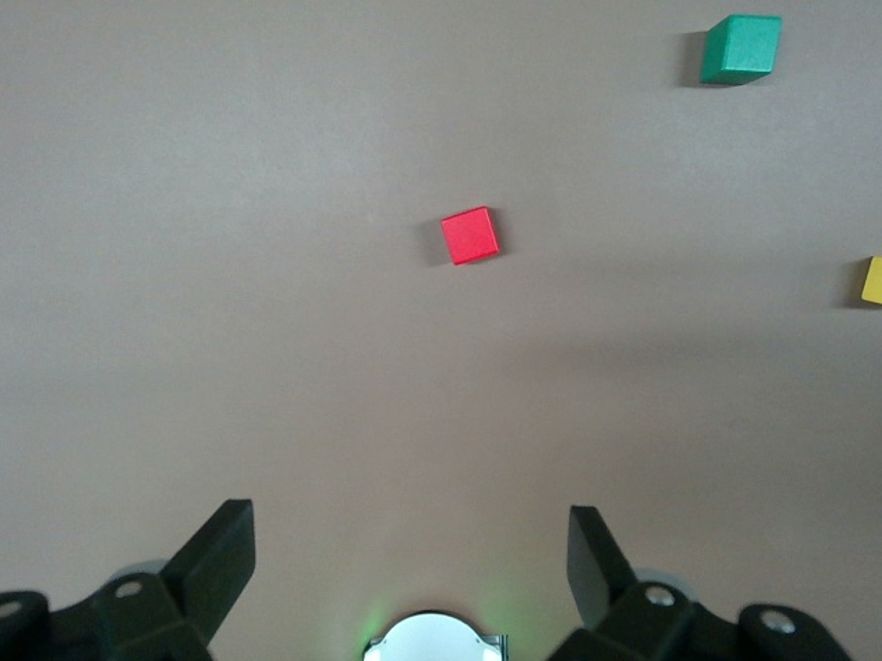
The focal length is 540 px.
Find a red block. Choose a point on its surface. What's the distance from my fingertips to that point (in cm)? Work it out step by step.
Where the fingertips would meet: pixel (411, 538), depth ~ 16.4 cm
Red block: pixel (466, 230), depth ~ 55.3 cm
Forward = object depth - fingertip depth = 55.3 - 16.4 = 38.9 cm
Right of the fingertips ~ 3.3 cm
Down from the fingertips ~ -17.2 cm
Distance = sqrt(forward**2 + right**2 + down**2) = sqrt(38.9**2 + 3.3**2 + (-17.2)**2) = 42.7 cm
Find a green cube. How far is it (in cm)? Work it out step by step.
Position in the image: (742, 42)
Edge pixels: (706, 46), (774, 52)
Span in the image = sqrt((774 - 706)**2 + (52 - 46)**2) = 68 px
Physical span ~ 6.2 cm
Distance from the camera = focal length * physical span / span in the image = 540 * 6.2 / 68 = 49.2 cm
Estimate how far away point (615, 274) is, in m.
0.608
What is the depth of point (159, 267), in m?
0.623
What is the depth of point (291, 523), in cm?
70.2
